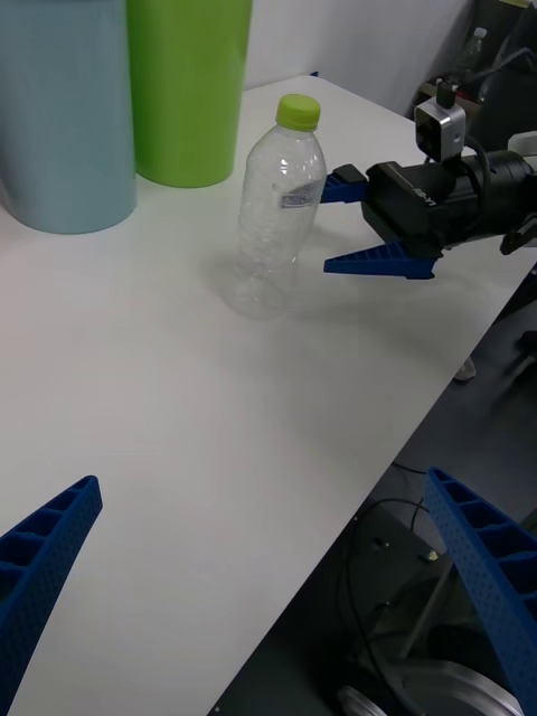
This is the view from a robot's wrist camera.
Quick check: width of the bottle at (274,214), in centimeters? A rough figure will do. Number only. 6
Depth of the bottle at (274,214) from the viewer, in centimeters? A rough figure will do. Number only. 36
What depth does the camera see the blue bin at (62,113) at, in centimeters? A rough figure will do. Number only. 40
